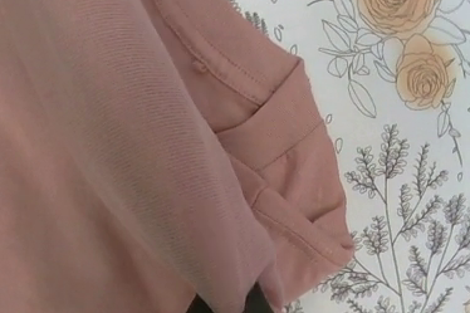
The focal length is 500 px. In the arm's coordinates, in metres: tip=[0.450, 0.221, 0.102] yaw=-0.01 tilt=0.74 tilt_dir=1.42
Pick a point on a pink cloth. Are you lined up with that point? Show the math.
Pink cloth: pixel (42, 153)
Going straight down, the gripper lands at: (212, 241)
Offset right in the image ≈ -0.070 m
Offset up in the image ≈ 0.041 m
Image right, in the arm's axes = (cos(yaw), sin(yaw)) = (cos(-0.01), sin(-0.01)) = (1.000, -0.010)
Image up, in the arm's axes = (-sin(yaw), cos(yaw)) = (0.010, 1.000)
Move = offset right * image right + offset up * image up = -0.070 * (1.000, -0.010) + 0.041 * (0.010, 1.000) = (-0.070, 0.042) m
New position = tip + move = (0.450, 0.221) + (-0.070, 0.042) = (0.380, 0.263) m
Length of the move = sqrt((-0.070)^2 + 0.042^2) = 0.082 m
Lined up (within 0.02 m)? 0.082 >= 0.02, so no
